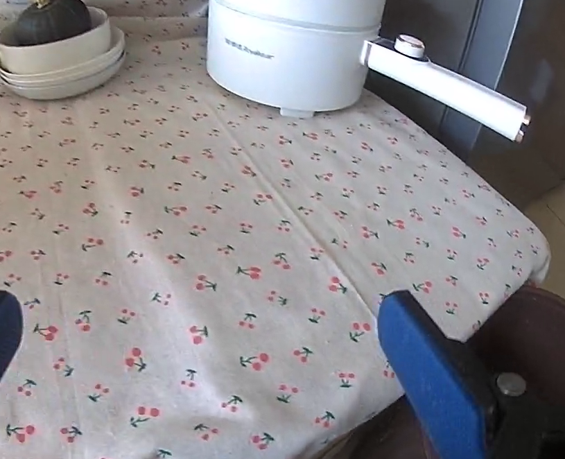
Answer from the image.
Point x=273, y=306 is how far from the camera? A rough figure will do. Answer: The depth is 30 centimetres.
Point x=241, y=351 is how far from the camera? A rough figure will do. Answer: The depth is 27 centimetres.
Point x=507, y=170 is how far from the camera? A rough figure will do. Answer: The depth is 72 centimetres.
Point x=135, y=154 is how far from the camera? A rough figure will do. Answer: The depth is 39 centimetres.
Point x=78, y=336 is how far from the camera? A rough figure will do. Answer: The depth is 25 centimetres.
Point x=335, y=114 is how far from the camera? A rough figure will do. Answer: The depth is 52 centimetres.
